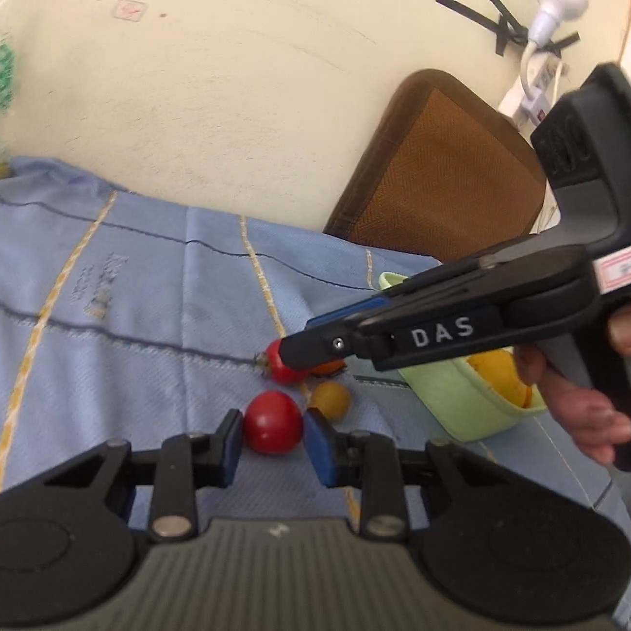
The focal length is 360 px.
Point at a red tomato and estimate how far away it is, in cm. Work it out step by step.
Location: (273, 417)
Endpoints: (272, 390), (272, 454)
Span in pixels = 454 - 390 = 64 px
True span: about 2.9 cm
Depth = focal length * true span / span in pixels = 360 * 2.9 / 64 = 16.3 cm
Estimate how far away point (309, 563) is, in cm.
5.0
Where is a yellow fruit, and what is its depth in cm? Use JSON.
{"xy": [330, 397], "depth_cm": 19.9}
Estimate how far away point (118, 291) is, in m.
0.225
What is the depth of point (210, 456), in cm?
10.4
